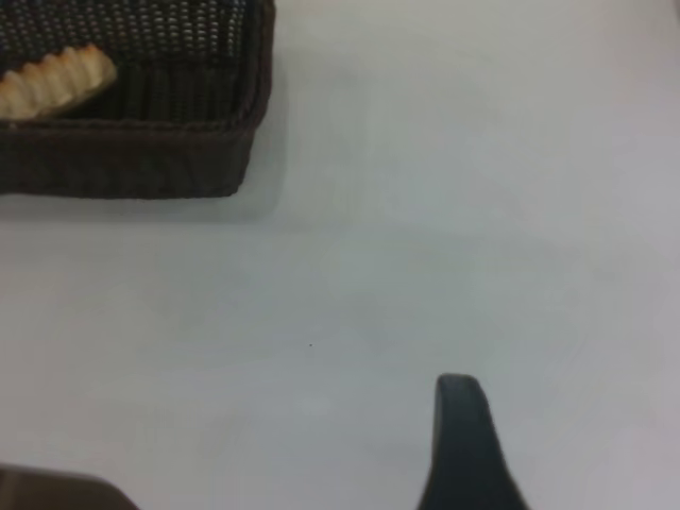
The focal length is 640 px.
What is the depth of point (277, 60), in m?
0.659
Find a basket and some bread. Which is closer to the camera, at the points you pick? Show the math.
Basket: at (128, 159), depth ~ 49.7 cm
Bread: at (53, 83), depth ~ 55.3 cm
Compare the depths: 49.7 < 55.3
Closer: basket
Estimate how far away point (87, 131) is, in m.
0.457
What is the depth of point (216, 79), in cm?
61.9
